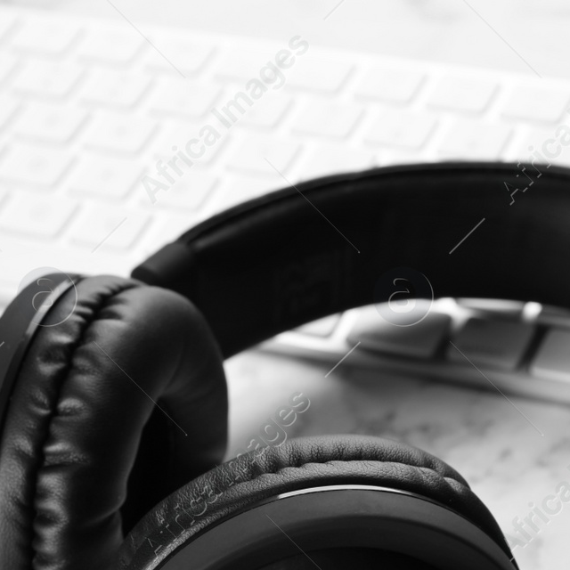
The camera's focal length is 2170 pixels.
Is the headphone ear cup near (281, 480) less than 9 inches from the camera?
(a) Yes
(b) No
b
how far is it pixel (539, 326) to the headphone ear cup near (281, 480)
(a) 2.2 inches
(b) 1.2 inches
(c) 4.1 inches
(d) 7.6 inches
d
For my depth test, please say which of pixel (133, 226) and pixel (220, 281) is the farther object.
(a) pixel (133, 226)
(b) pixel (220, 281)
a
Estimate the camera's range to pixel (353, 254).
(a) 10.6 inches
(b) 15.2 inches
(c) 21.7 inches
c
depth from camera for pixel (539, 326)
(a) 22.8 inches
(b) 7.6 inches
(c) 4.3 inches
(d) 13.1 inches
a
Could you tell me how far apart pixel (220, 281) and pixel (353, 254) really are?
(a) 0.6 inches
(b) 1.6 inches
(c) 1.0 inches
b
